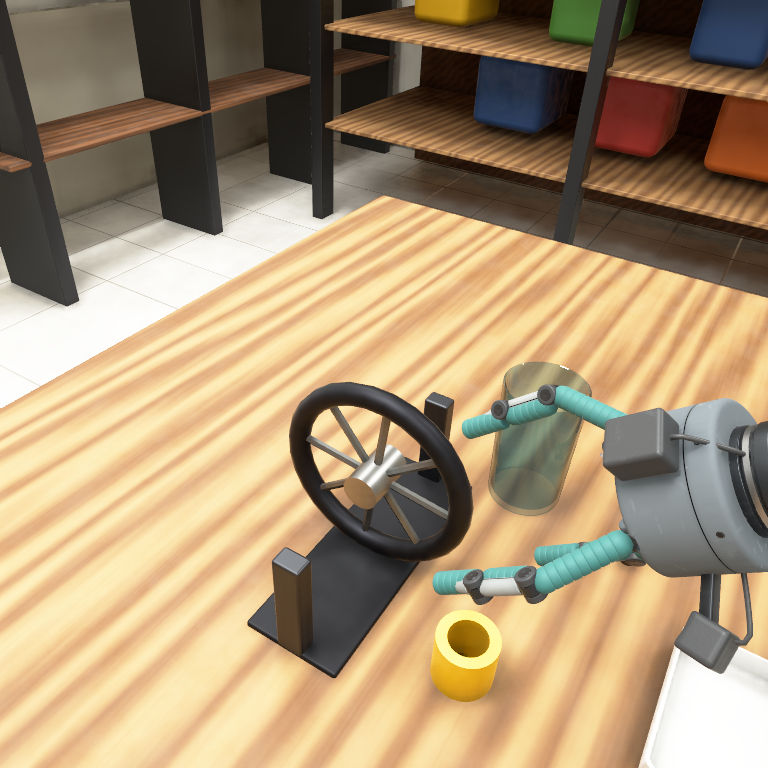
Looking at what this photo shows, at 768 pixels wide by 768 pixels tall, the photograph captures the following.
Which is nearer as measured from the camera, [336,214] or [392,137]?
[392,137]

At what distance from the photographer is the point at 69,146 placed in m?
2.39

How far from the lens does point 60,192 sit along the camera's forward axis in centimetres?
317.4

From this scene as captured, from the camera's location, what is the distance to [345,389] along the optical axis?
0.61m

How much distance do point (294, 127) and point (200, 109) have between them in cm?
85.6

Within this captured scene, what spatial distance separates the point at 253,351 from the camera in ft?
3.29

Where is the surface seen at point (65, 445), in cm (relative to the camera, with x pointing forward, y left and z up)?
(82.2, 38.1, -7.4)

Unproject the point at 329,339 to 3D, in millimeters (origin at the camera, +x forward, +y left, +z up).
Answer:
(1037, 82, 67)

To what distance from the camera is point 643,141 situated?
2.75 meters

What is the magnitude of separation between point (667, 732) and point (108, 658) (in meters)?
0.48

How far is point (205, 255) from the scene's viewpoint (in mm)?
2978

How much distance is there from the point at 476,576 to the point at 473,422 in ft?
0.42

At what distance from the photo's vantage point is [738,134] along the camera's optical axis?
2563 mm

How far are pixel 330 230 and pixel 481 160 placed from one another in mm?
1638

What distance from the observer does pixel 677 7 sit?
117.06 inches

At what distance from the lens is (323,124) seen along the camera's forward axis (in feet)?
10.14

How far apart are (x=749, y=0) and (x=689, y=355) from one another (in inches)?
78.55

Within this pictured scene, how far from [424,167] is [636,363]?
3259 mm

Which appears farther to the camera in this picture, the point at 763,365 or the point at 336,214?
the point at 336,214

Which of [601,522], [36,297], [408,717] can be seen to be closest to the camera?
[408,717]

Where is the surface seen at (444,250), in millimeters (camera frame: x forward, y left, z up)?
(1308, -115, 254)

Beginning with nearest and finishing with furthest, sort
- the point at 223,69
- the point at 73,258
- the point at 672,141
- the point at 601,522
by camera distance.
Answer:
the point at 601,522, the point at 73,258, the point at 672,141, the point at 223,69

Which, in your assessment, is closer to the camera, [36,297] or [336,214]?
[36,297]
